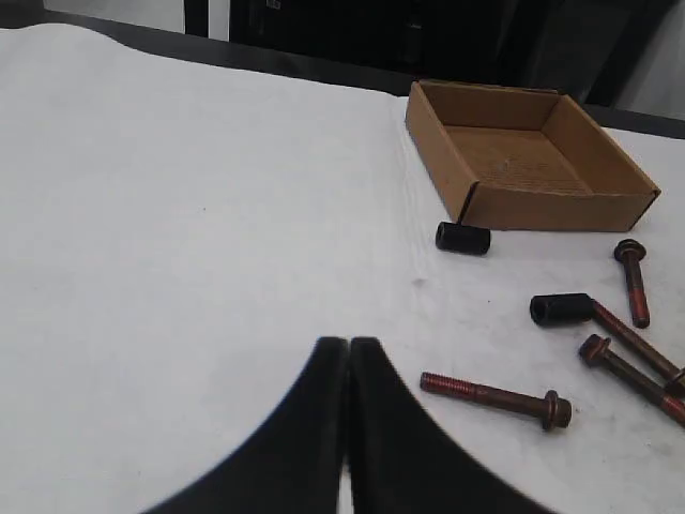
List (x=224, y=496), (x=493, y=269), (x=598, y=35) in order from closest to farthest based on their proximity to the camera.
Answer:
(x=224, y=496) → (x=493, y=269) → (x=598, y=35)

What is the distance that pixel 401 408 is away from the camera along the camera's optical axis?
85mm

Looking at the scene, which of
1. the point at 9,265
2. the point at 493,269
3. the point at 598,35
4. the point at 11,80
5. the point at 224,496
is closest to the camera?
the point at 224,496

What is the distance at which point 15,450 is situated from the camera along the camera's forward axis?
25.1 cm

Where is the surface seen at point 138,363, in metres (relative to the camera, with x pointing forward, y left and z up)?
(0.291, 0.112, -0.071)

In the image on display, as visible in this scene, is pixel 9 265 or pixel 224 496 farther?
pixel 9 265

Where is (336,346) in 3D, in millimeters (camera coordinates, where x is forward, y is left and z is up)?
(110, 1, -23)

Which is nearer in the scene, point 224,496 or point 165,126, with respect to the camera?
point 224,496

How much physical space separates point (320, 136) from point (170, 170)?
0.143m

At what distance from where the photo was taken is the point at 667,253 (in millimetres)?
430

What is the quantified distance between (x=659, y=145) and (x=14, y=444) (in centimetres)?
66.1

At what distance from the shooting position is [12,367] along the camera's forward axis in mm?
283

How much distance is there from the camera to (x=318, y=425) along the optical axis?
0.080 metres

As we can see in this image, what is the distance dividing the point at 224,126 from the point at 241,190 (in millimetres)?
98

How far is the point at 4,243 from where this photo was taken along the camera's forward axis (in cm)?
34.5

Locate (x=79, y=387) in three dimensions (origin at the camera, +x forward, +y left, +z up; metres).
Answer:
(0.278, 0.137, -0.080)

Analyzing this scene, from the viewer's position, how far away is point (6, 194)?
37.8 centimetres

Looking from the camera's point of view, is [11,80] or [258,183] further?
[11,80]

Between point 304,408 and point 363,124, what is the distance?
0.464 metres

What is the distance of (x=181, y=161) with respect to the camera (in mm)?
434

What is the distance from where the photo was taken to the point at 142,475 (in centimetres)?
24.9
